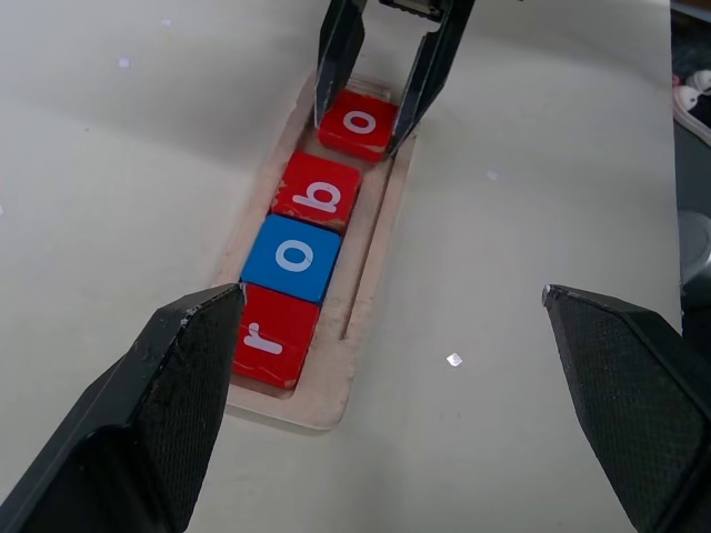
Distance between the spot at [111, 163] and the spot at [100, 347] please
Use cm.
Approximately 8.1 cm.
i need the depth for the spot at [111, 163]
Use cm.
Somewhere near 18.5 cm.
Work out how far the spot at [520, 169] is from the camera's viewpoint. Use cm.
21.2 cm.
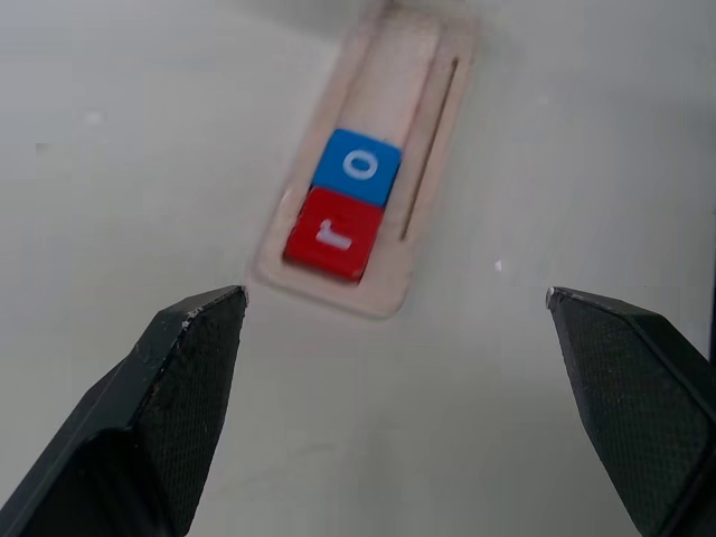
Distance between the spot at [162, 432] and the spot at [417, 284] please
Use cm.
Approximately 12.7 cm.
i need the depth for the spot at [535, 275]
Use cm.
Somewhere near 18.2 cm.
Work out how far the spot at [676, 520] is from the camera's viewpoint. Use cm.
6.2 cm.
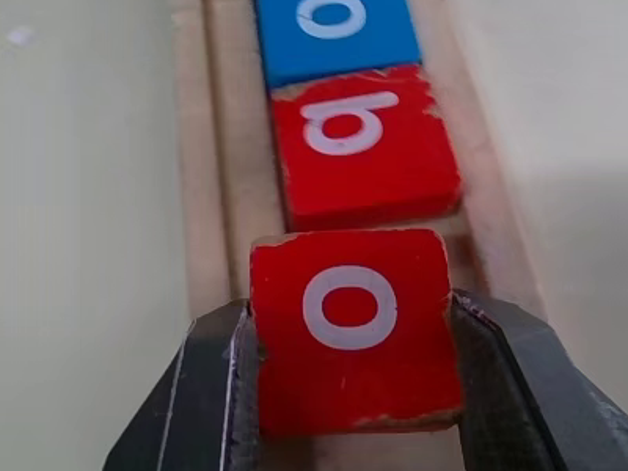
Distance between the spot at [332, 341] and the spot at [137, 462] please
Use cm.
Approximately 3.8 cm.
i need the depth for the spot at [332, 341]
Use cm.
Somewhere near 9.2 cm.
Work out how far the spot at [137, 462] is from the camera's viewpoint. Use cm.
6.0 cm.
